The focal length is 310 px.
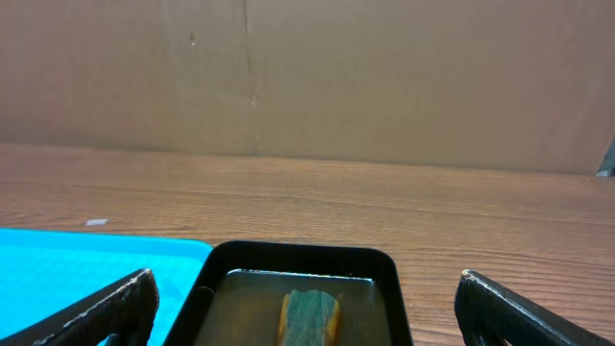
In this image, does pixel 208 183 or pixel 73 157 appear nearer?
pixel 208 183

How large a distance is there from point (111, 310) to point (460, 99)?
614 millimetres

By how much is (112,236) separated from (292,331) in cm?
27.2

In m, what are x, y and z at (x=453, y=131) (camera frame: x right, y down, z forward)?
(0.283, -0.078, 0.593)

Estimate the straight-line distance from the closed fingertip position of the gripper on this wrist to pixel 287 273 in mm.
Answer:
259

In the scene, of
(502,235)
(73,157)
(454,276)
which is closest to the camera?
(454,276)

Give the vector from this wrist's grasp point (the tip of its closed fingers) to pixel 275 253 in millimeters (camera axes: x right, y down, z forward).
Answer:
(-31, 52, 240)

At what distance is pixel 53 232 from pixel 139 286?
417mm

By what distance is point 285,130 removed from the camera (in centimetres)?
62.7

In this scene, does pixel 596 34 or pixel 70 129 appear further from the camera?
pixel 70 129

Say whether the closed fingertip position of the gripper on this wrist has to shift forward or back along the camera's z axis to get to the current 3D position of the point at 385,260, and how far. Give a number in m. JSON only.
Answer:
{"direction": "forward", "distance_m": 0.219}

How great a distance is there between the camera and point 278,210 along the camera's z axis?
0.469m

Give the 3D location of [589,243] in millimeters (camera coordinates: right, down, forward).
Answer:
(371, 94, 402)

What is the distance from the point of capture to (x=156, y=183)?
0.545 metres

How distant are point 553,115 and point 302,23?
483mm

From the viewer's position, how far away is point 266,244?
1.091 ft

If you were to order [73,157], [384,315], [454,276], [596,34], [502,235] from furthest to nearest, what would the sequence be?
1. [73,157]
2. [596,34]
3. [502,235]
4. [454,276]
5. [384,315]

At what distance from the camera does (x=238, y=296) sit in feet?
1.027

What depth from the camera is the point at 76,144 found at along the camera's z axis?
0.701m

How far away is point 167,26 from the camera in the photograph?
0.557m

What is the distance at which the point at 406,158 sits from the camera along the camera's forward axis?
0.628 meters

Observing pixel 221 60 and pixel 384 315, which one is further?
pixel 221 60

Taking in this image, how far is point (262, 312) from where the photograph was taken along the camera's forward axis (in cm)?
29.7

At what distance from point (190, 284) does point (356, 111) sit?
41.7 cm

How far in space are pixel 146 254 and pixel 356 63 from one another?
1.461 ft

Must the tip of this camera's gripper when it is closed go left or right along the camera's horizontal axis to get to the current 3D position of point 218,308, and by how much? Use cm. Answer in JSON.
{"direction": "left", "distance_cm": 8.3}

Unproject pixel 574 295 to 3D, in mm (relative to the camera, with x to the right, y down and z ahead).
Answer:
(282, 130, 323)
